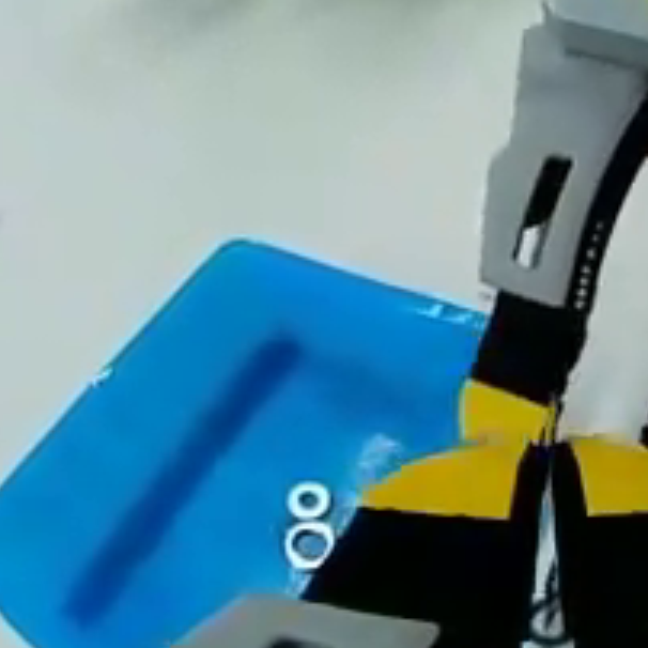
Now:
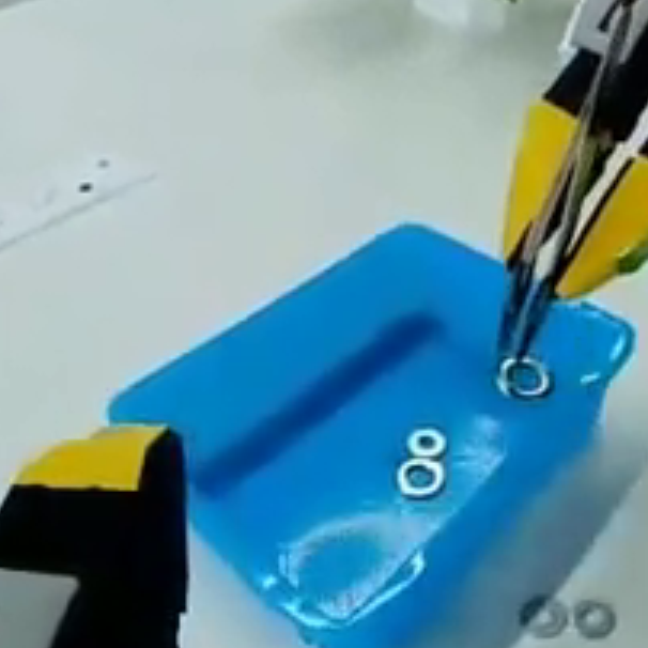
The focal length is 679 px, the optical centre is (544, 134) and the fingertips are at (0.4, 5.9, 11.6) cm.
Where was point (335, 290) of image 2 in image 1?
[169, 340]
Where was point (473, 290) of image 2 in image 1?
[325, 298]
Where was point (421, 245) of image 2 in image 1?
[253, 262]
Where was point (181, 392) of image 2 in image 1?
[25, 509]
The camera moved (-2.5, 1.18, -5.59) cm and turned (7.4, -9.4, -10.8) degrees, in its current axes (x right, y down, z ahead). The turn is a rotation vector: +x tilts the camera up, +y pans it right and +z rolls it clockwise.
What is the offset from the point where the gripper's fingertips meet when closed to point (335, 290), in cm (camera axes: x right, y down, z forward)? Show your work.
Same point in image 1: (169, 340)
Lens distortion: too large to triangulate
Estimated depth ~ 27.1 cm
Right of the camera ~ -8.8 cm
Down from the camera ~ 6.6 cm
From the fingertips = (right, down, depth) - fingertips = (-8.8, 6.6, 27.1) - (0.4, 5.9, 11.6) = (-9.2, 0.7, 15.5) cm
Between the fingers? no
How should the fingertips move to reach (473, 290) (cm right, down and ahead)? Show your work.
Same point in image 1: (325, 298)
Lens distortion: too large to triangulate
Estimated depth ~ 29.6 cm
Right of the camera = (x - centre x) * depth / focal length = (473 - 544) * 29.6 / 679 = -3.1 cm
Down from the camera = (y - centre y) * depth / focal length = (290 - 134) * 29.6 / 679 = 6.8 cm
From the fingertips = (right, down, depth) - fingertips = (-3.1, 6.8, 29.6) - (0.4, 5.9, 11.6) = (-3.5, 0.9, 18.0) cm
Between the fingers? no
